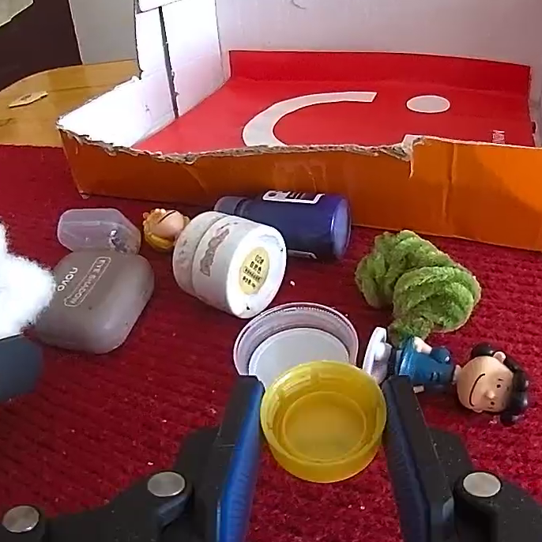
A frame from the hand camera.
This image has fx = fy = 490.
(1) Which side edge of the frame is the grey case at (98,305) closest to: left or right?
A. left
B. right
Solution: A. left
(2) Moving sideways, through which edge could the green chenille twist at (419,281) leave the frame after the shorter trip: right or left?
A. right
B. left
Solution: A. right
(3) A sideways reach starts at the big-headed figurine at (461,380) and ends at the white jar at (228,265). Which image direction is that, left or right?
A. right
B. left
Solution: B. left
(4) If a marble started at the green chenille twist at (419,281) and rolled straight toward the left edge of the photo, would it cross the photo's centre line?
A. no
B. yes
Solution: B. yes
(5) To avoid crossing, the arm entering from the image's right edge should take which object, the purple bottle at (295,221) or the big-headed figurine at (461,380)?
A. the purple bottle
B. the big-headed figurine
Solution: B. the big-headed figurine
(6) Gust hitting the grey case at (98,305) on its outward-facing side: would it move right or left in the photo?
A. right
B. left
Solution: A. right
